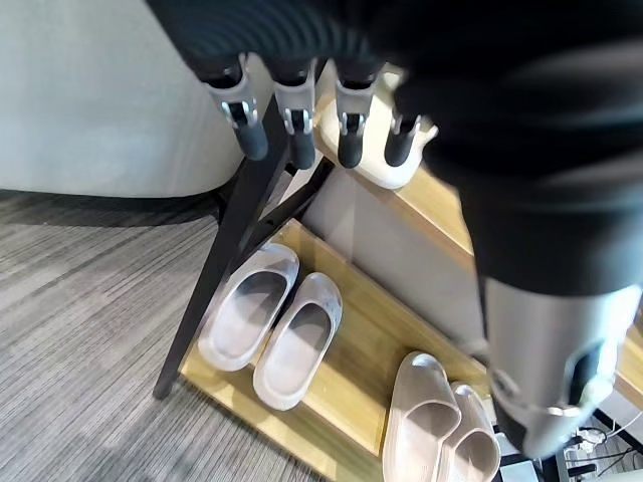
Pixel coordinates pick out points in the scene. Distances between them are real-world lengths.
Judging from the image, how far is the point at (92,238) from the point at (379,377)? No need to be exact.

72 cm.

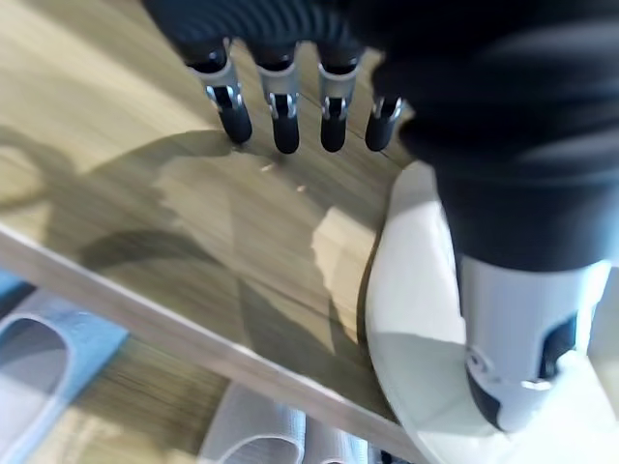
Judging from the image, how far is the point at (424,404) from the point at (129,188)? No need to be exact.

13 cm.

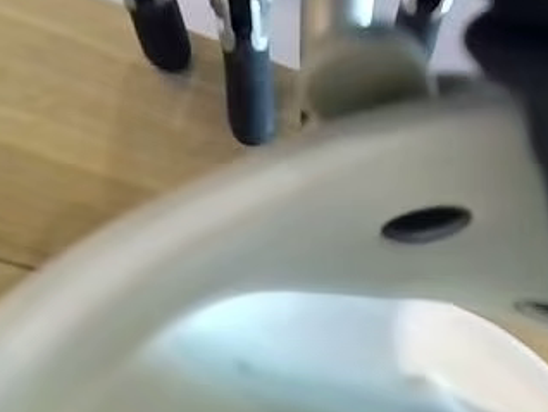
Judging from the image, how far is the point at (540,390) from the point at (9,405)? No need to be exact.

16 cm.

